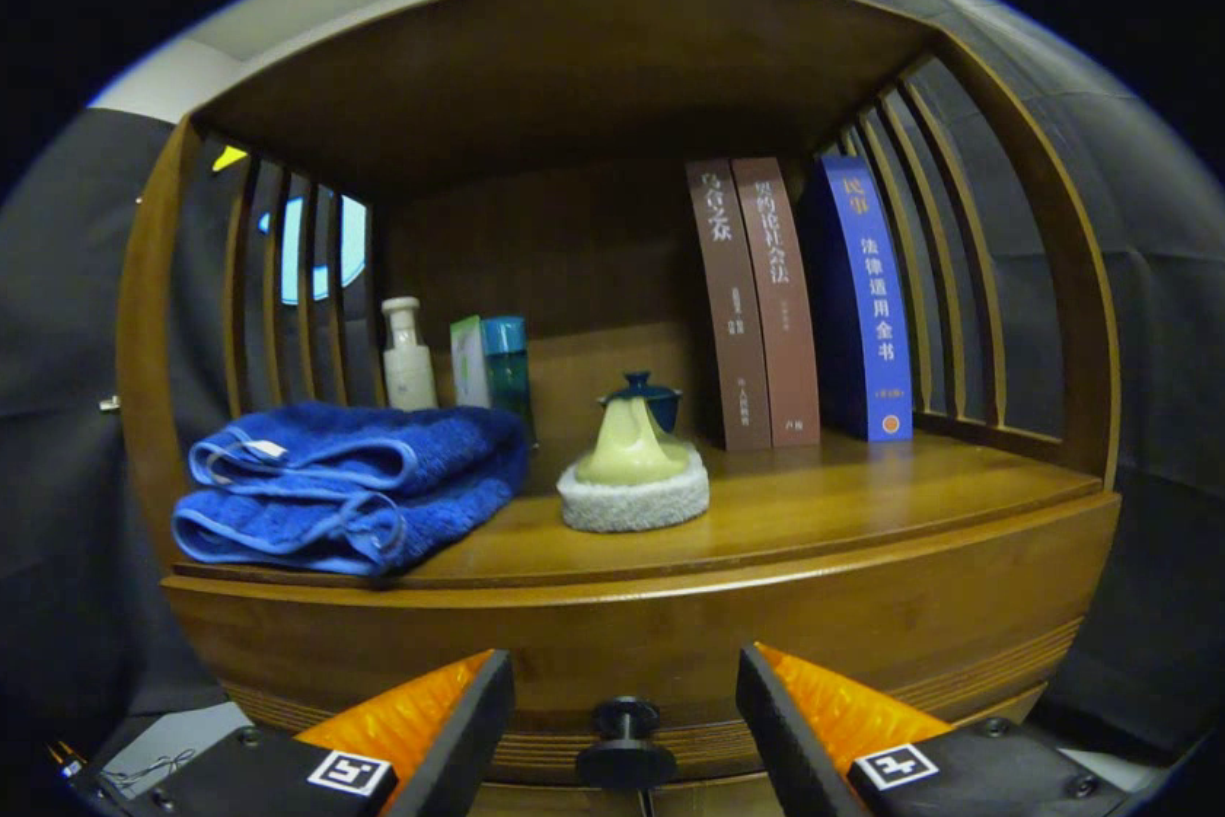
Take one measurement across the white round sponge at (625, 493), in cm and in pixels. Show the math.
Actual size ≈ 6.6 cm
Edge pixels: (563, 501), (709, 484)
Size in the image = √((709 - 563)² + (501 - 484)²) = 147 px
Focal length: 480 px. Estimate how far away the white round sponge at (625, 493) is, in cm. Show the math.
Distance from the camera = focal length × actual size / size in the image = 480 × 6.6 / 147 = 21.6 cm
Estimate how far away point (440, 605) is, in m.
0.16
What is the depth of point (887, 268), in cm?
28.5
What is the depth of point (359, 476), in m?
0.19
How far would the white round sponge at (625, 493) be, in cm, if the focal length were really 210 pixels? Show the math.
Distance from the camera = focal length × actual size / size in the image = 210 × 6.6 / 147 = 9.4 cm
